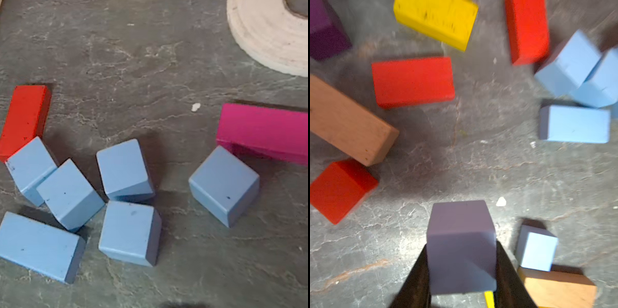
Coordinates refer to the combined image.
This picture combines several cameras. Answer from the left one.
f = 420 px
camera range to the point at (54, 230): 28.1 cm.
more distant of the point at (109, 231) / the point at (246, 15): The point at (246, 15).
the point at (62, 253) observed depth: 27.4 cm.
the point at (62, 253) / the point at (109, 231) distance: 3.9 cm.
est. distance the point at (54, 230) to the point at (246, 15): 20.8 cm.
the point at (42, 137) observed depth: 32.9 cm.
